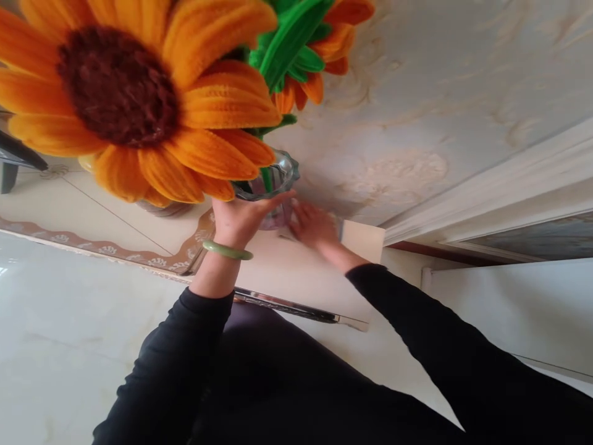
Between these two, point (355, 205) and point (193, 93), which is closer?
point (193, 93)

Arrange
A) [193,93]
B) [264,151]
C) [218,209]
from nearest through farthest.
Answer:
[193,93]
[264,151]
[218,209]

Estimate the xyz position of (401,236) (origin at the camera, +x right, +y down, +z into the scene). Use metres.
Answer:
(0.385, 0.070, 0.767)

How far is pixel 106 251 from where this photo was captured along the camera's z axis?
0.284 meters

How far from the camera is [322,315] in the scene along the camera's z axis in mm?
428

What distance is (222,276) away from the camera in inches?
8.72

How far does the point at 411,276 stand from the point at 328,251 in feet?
2.194

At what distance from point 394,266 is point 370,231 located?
1.584 ft

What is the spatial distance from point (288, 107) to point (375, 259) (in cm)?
47.2

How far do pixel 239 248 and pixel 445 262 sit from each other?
111.4 centimetres

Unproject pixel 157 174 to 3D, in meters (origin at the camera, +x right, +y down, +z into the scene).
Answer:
(-0.092, -0.042, 0.117)

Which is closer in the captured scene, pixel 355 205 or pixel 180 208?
pixel 180 208

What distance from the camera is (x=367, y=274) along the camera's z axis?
0.394m

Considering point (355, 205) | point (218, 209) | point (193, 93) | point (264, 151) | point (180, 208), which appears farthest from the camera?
point (355, 205)

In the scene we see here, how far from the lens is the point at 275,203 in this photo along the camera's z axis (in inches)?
9.10

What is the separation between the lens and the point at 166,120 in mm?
99

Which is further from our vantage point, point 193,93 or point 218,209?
point 218,209

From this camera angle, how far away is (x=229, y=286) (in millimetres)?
239

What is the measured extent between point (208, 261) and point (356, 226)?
42.1cm

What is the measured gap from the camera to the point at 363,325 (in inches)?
17.15

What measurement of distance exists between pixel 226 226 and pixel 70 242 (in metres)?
0.314

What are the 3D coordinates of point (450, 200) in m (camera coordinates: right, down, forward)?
(0.387, -0.075, 0.544)

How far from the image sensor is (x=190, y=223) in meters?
0.327
